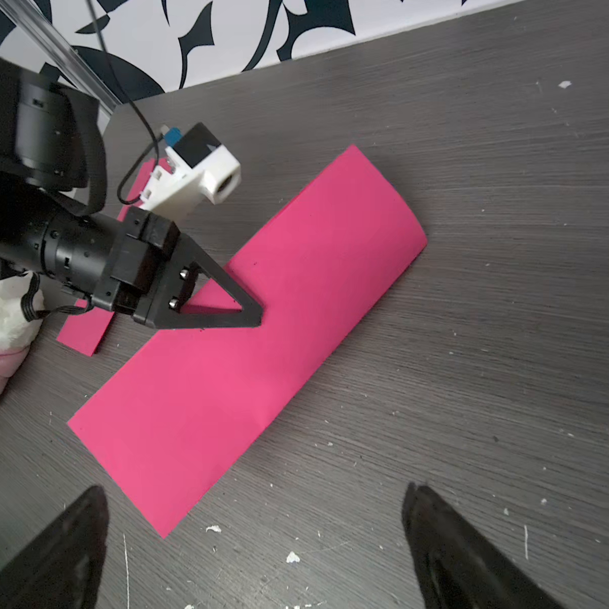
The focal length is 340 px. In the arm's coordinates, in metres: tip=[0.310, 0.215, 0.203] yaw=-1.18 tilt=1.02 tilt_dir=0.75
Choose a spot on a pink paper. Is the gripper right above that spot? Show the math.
Pink paper: pixel (193, 398)
Where the gripper would land: (400, 496)
Error right in the image ≈ -0.117 m
Error up in the image ≈ 0.058 m
Image right, in the arm's axes = (cos(yaw), sin(yaw)) = (cos(-1.18), sin(-1.18)) = (0.381, -0.925)
Image up, in the arm's axes = (-sin(yaw), cos(yaw)) = (0.925, 0.381)
Move = error right × image right + error up × image up = -0.117 × (0.381, -0.925) + 0.058 × (0.925, 0.381) = (0.009, 0.130) m
New position = tip + move = (0.310, 0.215) + (0.009, 0.130) = (0.319, 0.345) m
Distance to move = √(0.009² + 0.130²) = 0.130 m
Lined up (within 0.02 m)? 0.130 ≥ 0.02, so no
